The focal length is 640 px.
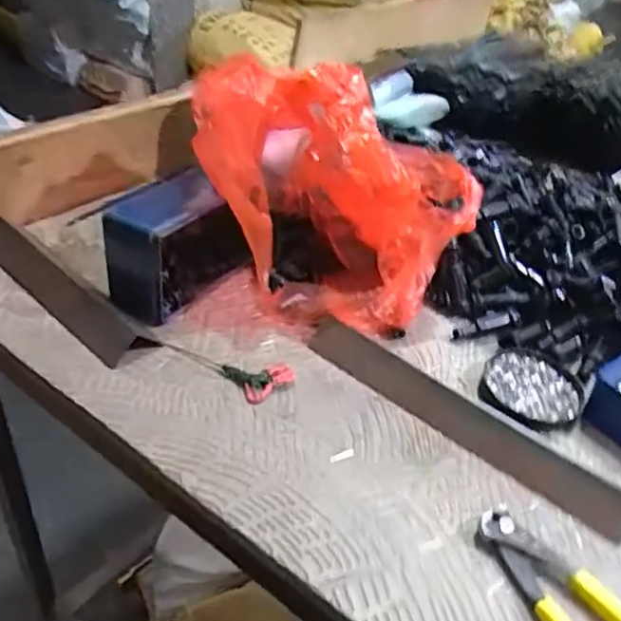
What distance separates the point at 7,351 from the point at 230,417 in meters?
0.204

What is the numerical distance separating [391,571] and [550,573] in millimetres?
99

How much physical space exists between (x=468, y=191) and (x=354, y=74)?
17.4 cm

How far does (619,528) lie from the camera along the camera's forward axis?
44.3 centimetres

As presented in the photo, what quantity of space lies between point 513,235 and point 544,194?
0.107 m

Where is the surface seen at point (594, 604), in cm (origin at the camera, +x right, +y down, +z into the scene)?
(17.2, 17.8, 38.7)

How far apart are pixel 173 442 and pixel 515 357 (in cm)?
30.8

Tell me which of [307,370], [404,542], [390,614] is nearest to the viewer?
[390,614]

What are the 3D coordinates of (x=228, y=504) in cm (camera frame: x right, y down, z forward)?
(-5.4, 12.9, 43.2)

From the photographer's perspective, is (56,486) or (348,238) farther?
(56,486)

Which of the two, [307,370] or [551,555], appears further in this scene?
[307,370]

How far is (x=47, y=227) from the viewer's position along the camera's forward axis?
0.714 metres

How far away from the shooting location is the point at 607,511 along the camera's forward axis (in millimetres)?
448

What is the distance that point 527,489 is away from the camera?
0.471 meters

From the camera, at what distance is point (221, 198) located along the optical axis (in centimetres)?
58.4

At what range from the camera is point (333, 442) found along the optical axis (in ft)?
1.599

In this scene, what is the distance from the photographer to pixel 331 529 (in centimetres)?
42.7

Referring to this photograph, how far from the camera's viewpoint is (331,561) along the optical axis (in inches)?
16.07

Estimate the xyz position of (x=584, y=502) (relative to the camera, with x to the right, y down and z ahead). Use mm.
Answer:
(196, 137, 456)

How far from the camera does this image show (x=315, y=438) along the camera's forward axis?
490mm

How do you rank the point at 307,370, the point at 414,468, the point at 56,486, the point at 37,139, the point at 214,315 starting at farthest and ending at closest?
the point at 56,486
the point at 37,139
the point at 214,315
the point at 307,370
the point at 414,468

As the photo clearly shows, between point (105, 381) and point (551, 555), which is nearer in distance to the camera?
point (551, 555)

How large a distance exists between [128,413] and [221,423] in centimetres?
7.0
